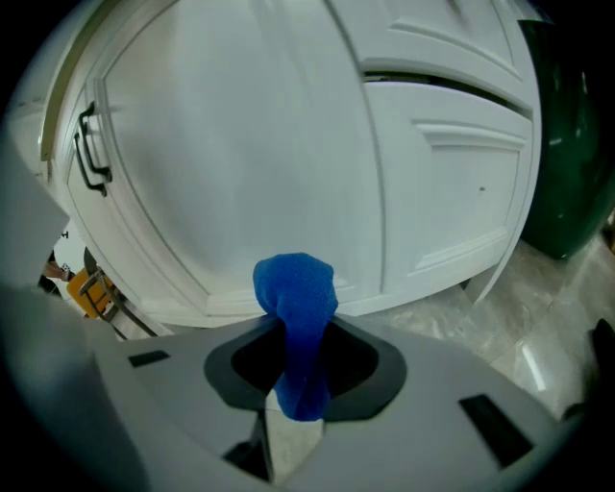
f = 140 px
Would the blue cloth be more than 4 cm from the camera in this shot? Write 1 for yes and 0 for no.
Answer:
1
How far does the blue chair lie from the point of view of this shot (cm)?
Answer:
I don't see the blue chair anywhere in the frame.
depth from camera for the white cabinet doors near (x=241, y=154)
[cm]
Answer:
9.6 cm.
